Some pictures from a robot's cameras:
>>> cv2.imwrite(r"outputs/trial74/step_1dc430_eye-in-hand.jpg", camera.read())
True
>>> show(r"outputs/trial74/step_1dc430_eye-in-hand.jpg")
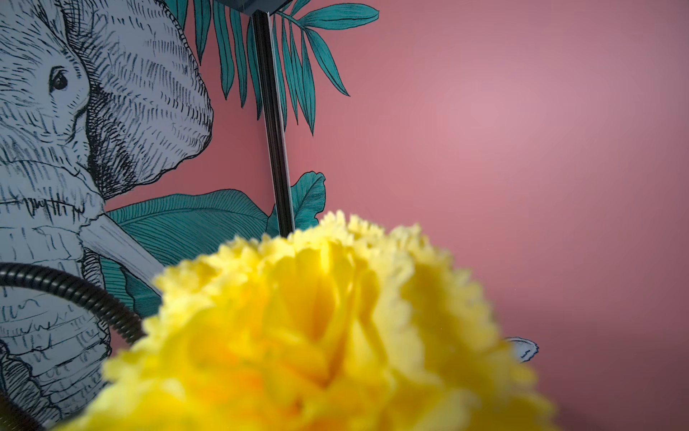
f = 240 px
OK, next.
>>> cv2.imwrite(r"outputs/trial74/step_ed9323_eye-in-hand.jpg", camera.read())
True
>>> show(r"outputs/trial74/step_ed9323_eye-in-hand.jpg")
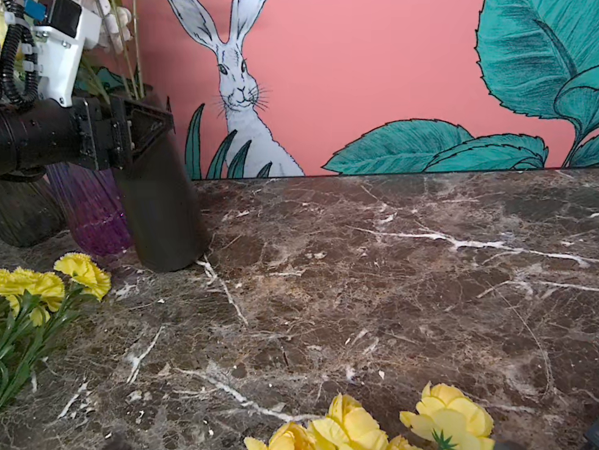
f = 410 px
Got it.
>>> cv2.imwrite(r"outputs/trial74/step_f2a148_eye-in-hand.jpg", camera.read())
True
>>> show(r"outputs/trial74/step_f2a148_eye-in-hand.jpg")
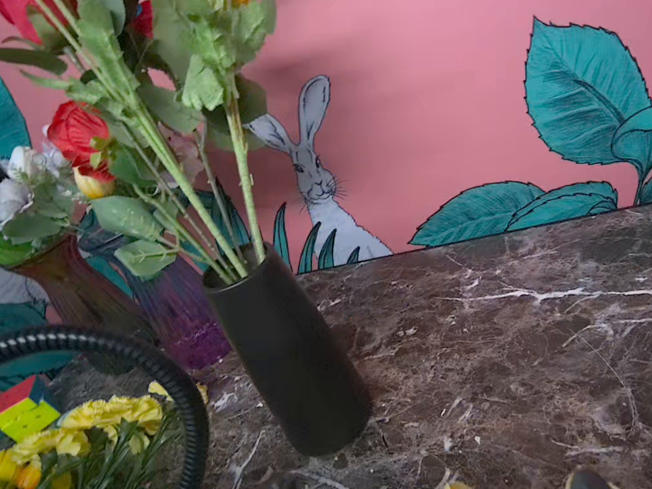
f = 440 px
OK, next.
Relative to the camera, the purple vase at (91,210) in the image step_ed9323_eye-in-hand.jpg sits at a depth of 23 inches.
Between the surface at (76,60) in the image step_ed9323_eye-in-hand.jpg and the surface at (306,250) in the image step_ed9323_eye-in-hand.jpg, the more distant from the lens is the surface at (306,250) in the image step_ed9323_eye-in-hand.jpg.
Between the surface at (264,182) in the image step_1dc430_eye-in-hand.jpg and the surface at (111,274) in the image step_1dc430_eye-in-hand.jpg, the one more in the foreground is the surface at (111,274) in the image step_1dc430_eye-in-hand.jpg.
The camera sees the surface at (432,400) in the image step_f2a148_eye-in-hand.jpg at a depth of 18 inches.
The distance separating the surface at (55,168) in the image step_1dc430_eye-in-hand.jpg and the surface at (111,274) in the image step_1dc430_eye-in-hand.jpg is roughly 8 inches.
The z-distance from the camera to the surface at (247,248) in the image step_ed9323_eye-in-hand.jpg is 22 inches.
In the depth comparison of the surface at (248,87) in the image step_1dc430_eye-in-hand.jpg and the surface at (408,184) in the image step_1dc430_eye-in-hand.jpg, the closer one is the surface at (408,184) in the image step_1dc430_eye-in-hand.jpg.
